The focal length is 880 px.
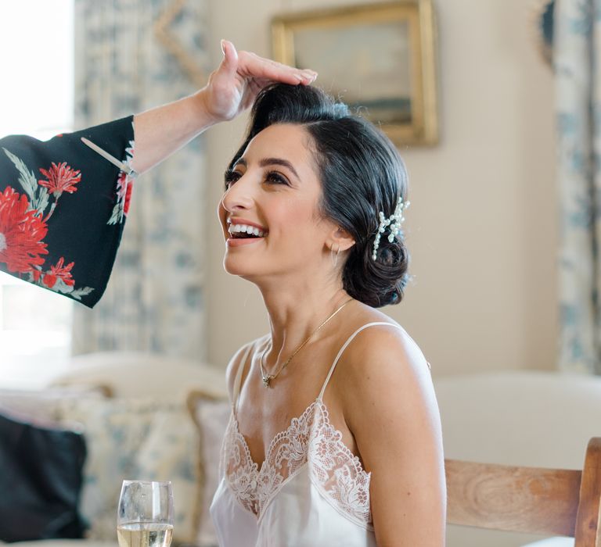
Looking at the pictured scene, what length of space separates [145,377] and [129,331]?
0.43m

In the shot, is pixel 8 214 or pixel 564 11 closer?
pixel 8 214

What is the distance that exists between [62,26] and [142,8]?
0.60m

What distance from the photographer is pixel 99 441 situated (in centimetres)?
313

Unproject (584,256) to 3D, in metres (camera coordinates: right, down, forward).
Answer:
(0.94, -0.06, 2.92)

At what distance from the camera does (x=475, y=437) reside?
103 inches

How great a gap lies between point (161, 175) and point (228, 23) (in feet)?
2.33

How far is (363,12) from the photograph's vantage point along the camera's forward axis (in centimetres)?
338

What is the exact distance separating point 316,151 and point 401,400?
19.9 inches

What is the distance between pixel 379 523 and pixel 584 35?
2.11 meters

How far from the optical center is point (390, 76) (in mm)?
3371

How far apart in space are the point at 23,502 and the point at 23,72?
2.18 m

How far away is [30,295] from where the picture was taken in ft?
13.7

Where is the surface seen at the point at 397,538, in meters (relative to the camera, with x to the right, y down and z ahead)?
(0.15, 0.41, 1.35)

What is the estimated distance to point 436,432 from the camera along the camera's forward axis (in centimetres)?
138

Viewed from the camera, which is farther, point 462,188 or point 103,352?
point 103,352

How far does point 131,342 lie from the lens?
3807 millimetres

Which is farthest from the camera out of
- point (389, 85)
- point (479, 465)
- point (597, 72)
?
point (389, 85)

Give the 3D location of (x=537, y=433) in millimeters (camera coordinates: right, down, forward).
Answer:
(679, 459, 2537)

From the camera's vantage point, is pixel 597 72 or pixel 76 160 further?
pixel 597 72

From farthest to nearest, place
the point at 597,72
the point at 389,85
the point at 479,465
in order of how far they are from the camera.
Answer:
the point at 389,85, the point at 597,72, the point at 479,465

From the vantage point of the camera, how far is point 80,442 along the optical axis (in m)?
3.10

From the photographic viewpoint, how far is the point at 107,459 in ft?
10.2
